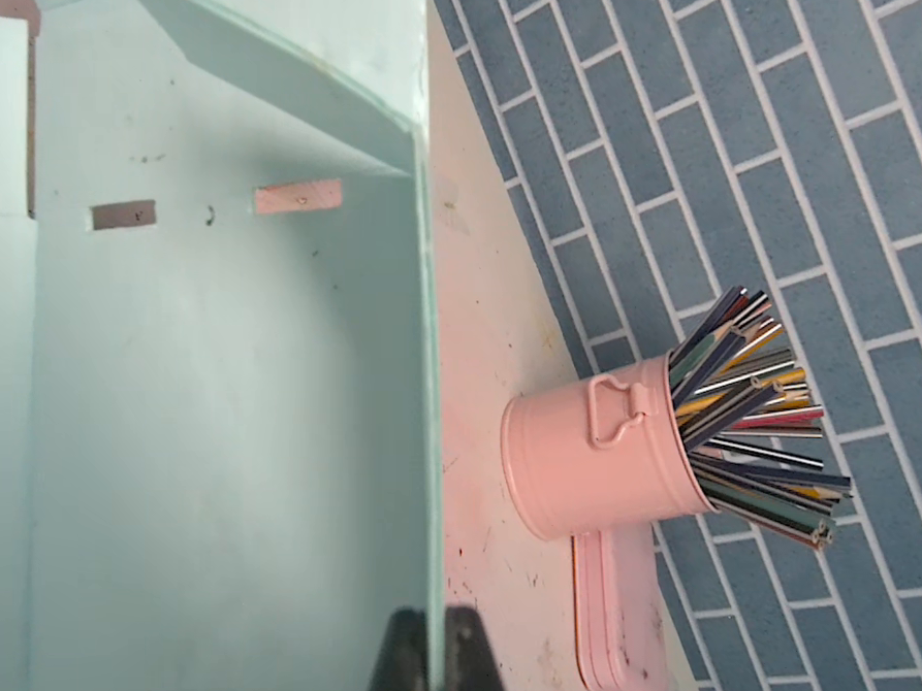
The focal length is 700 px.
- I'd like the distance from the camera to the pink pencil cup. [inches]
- 16.8 inches
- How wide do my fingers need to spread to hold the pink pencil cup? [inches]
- 4.4 inches
